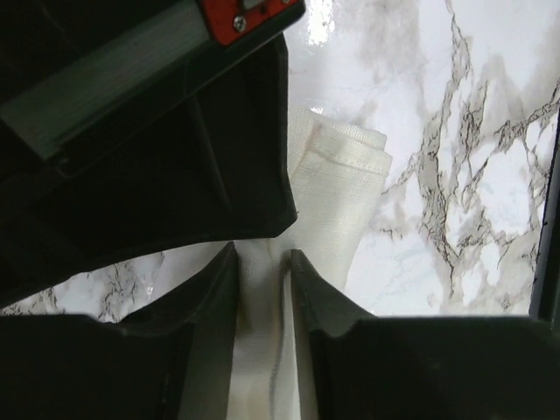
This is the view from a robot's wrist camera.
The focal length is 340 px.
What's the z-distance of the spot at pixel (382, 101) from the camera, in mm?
It's 181 mm away.
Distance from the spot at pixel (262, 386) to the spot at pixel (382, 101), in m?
The distance is about 0.159 m.
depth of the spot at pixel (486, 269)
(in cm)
Roughly 20.9 cm.
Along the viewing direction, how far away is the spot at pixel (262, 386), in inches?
Its depth is about 6.6 in.
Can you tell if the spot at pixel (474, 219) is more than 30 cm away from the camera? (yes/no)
No
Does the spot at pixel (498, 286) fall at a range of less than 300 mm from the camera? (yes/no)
Yes
